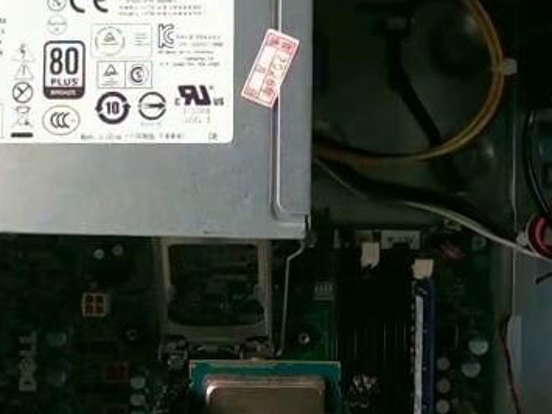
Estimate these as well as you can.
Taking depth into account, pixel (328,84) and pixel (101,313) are 142 mm apart.
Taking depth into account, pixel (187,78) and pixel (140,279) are 159 mm apart.
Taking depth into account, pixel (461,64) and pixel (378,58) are 37 mm apart.
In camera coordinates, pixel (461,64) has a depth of 280 mm.
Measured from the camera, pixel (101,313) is 262 mm away.
